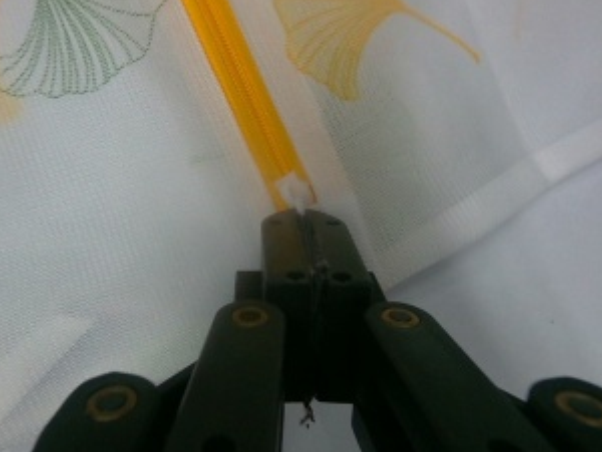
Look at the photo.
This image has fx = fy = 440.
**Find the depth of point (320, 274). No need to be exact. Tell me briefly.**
Somewhere near 3 inches.

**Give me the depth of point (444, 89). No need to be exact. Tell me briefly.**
Point (444, 89) sits about 5 inches away.

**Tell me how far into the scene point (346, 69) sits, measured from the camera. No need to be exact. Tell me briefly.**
It's about 5 inches away.

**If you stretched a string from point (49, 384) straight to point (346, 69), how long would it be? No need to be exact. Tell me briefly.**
Looks like 4 inches.

